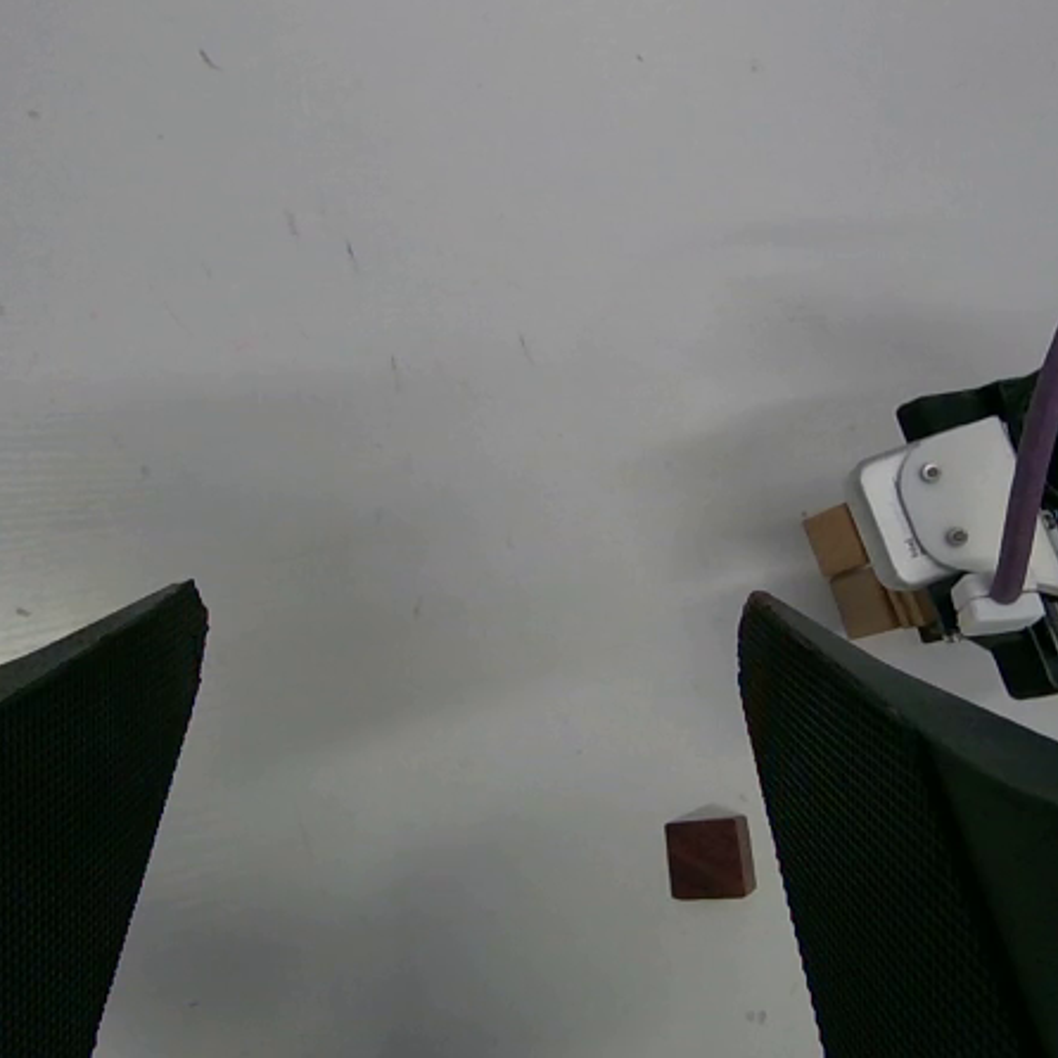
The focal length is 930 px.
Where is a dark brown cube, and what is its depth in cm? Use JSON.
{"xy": [708, 845], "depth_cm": 37.8}
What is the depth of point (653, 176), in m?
0.492
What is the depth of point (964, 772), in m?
0.078
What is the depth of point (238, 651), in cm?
34.1
